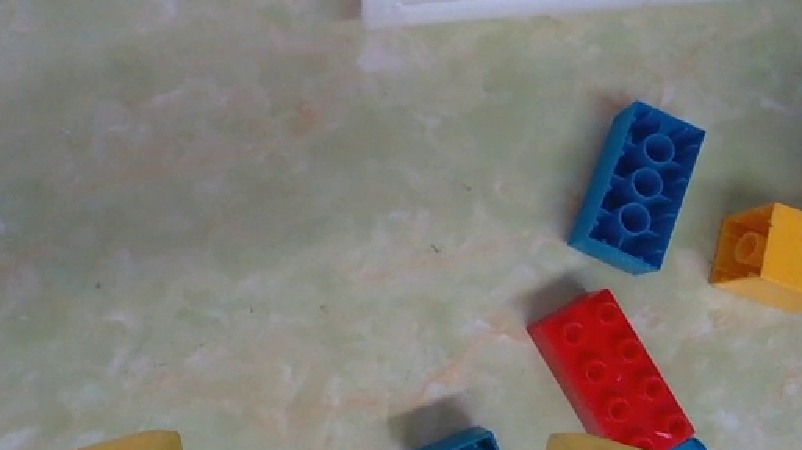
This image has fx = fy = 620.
Starting from the centre of the picture, which direction leads away from the blue brick at (632, 202), right or left?
1: left
2: right
1
If you widened the canvas to add room next to the blue brick at (632, 202) on the side away from the yellow brick at (785, 257), which edge would you extend, right or left?
1: right
2: left
2
In a sideways sweep starting at the far left edge of the camera view, does the gripper line up with the yellow brick at (785, 257) after or before its current spot?
1: before
2: after
2
